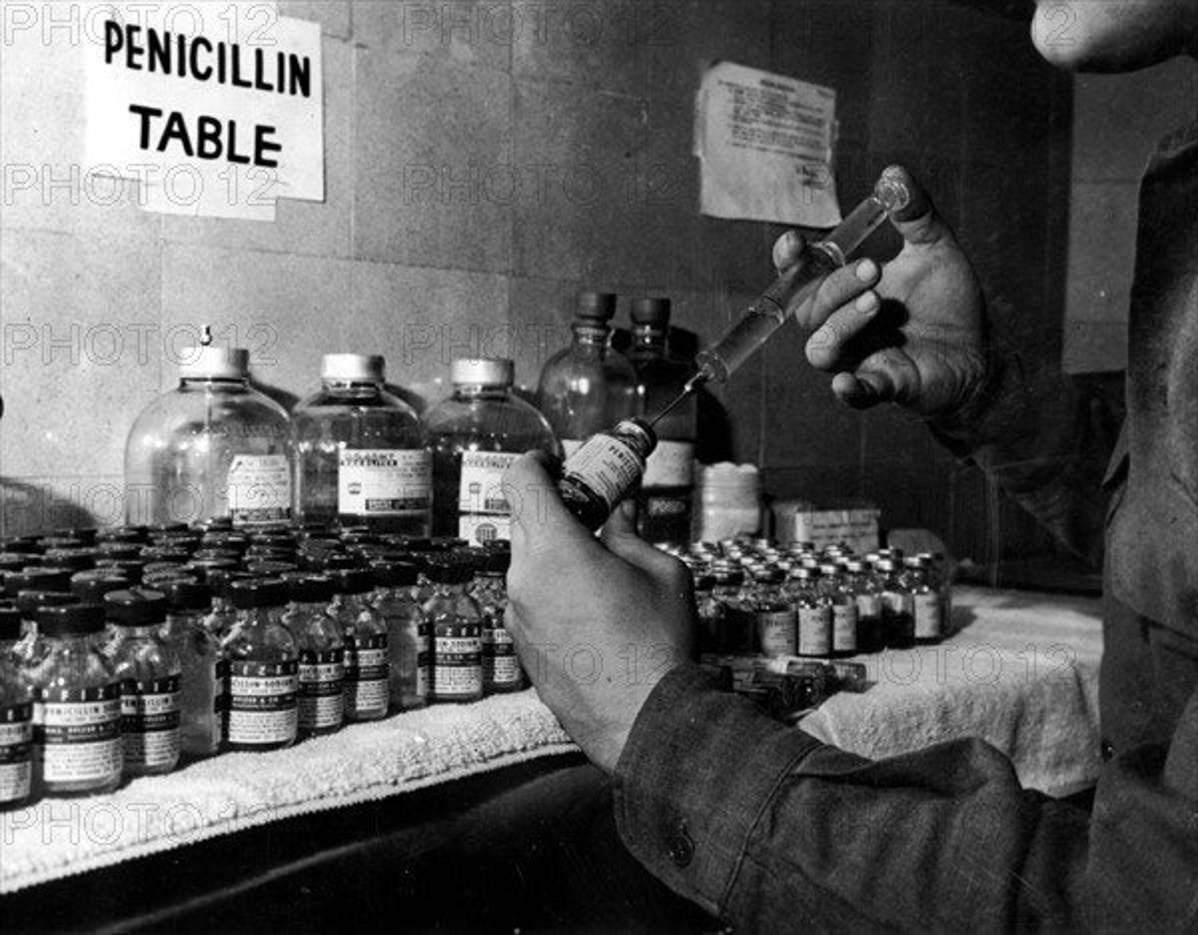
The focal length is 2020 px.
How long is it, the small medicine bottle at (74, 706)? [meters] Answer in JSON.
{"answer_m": 0.083}

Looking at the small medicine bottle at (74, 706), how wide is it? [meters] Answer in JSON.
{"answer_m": 0.037}

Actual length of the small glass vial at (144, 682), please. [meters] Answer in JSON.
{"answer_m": 0.083}

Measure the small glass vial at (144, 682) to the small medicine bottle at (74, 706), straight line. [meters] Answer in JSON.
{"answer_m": 0.044}

